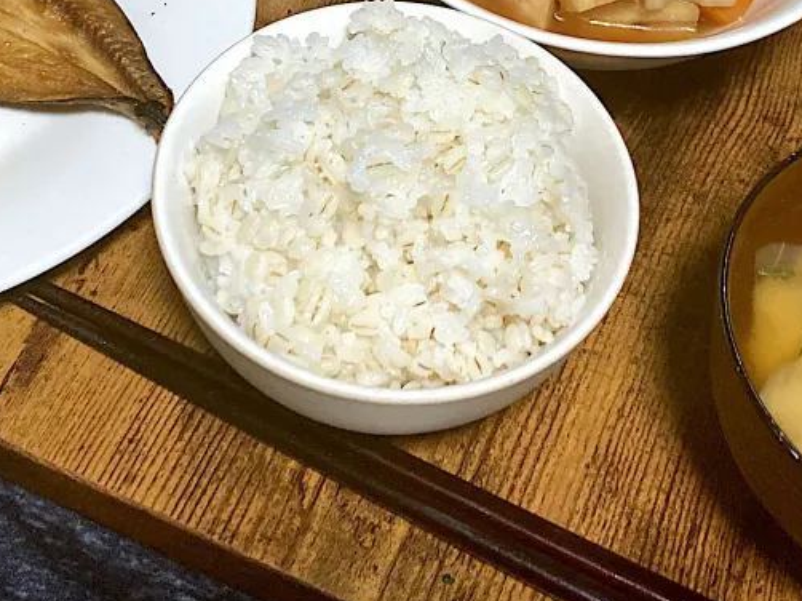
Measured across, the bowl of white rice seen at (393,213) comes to 11.6 centimetres.
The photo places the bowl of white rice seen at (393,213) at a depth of 42.6 centimetres.
